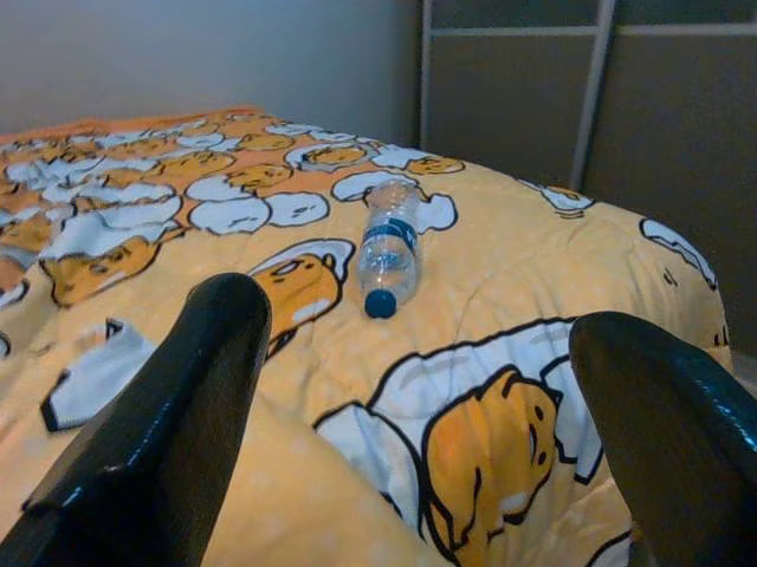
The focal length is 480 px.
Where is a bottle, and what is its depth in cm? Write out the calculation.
Location: (390, 254)
Endpoints: (361, 249), (418, 249)
Size in pixels = 418 - 361 = 57 px
Actual size ≈ 5.8 cm
Depth = focal length × actual size / size in pixels = 480 × 5.8 / 57 = 48.8 cm
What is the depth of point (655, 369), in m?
0.075
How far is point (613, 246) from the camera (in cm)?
56.1
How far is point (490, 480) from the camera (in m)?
0.347
